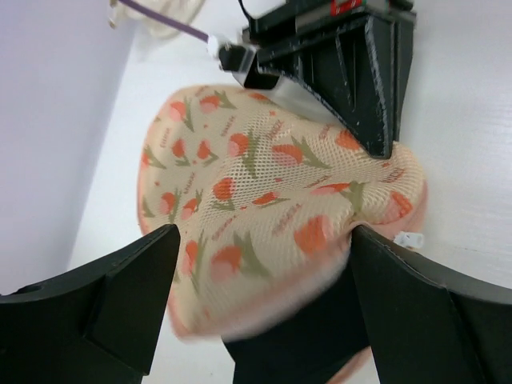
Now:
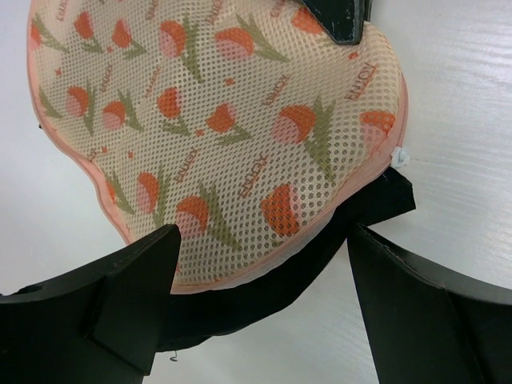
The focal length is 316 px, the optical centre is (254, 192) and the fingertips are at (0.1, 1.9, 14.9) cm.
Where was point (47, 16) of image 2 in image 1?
[154, 145]
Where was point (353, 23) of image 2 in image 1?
[383, 144]
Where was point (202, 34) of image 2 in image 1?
[262, 145]
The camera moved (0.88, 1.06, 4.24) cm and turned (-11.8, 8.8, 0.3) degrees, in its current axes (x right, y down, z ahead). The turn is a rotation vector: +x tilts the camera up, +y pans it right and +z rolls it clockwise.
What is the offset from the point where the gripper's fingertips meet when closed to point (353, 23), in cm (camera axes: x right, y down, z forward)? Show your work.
Match in image 1: (383, 144)
Lens distortion: small
Corrected for the turn = (383, 144) rotated by (11.8, -8.8, -0.3) degrees = (334, 78)
Disparity in y = 78 − 23 = 55 px
Pixels from centre = 78 − 192 = -114 px
Depth = (focal length × move down − pixels from centre × move ahead) ÷ disparity = (316 × 1.06 − (-114) × 4.24) ÷ 55 = (334.96 − (-483.36)) ÷ 55 = 818.32 ÷ 55 = 14.9 cm
Right of the camera ≈ 4.8 cm
Down from the camera ≈ -8.1 cm
From the fingertips = (right, down, depth) − fingertips = (4.8, -8.1, 14.9) − (0.1, 1.9, 14.9) = (4.7, -10.0, 0.0) cm
Between the fingers? no
